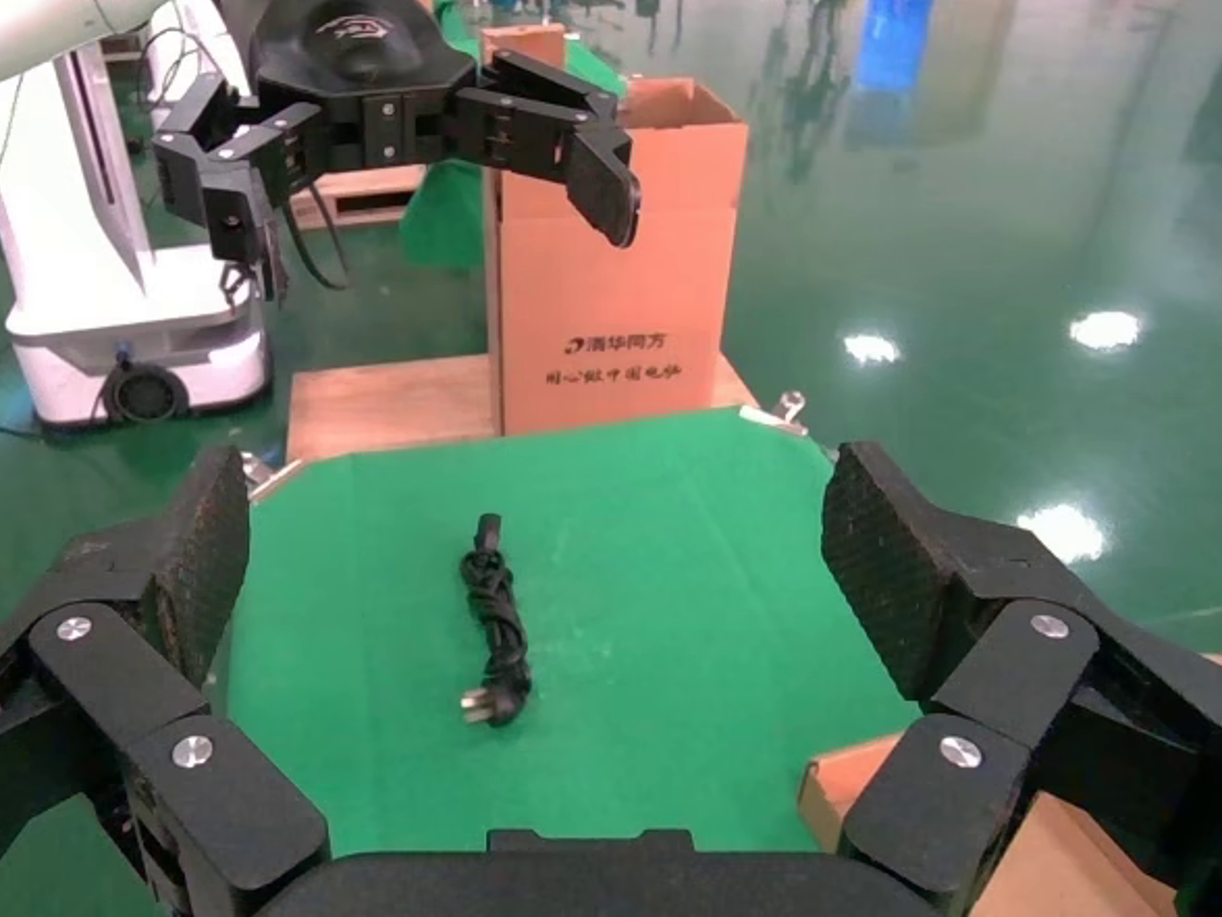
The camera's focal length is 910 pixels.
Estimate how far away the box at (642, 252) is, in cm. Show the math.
Physical size ≈ 40.6 cm
Edge pixels: (492, 261), (733, 248)
Size in pixels = √((733 - 492)² + (261 - 248)²) = 241 px
Depth = focal length · physical size / size in pixels = 910 · 40.6 / 241 = 153.3 cm
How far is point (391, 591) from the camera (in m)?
0.783
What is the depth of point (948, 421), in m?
1.946
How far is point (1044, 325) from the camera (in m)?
2.246
